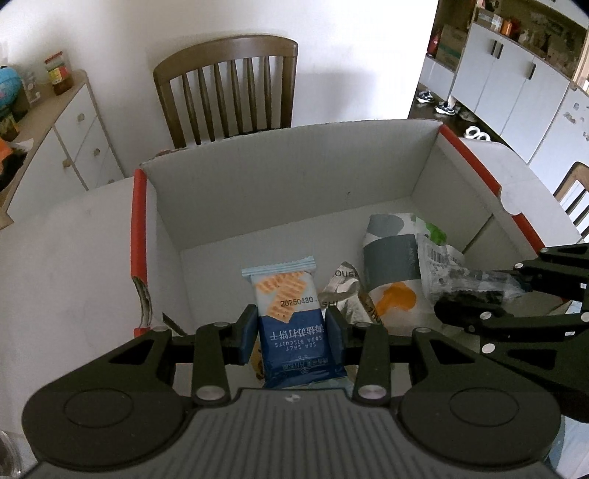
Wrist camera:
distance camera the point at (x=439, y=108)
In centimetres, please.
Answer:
about 201 centimetres
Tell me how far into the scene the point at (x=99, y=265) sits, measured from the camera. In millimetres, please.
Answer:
about 244 millimetres
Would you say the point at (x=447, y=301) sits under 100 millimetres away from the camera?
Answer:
nope
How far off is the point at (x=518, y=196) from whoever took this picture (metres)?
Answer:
about 0.34 metres
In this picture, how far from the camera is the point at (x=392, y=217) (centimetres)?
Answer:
about 25 centimetres
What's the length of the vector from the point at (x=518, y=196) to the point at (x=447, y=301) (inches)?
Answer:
about 14 inches
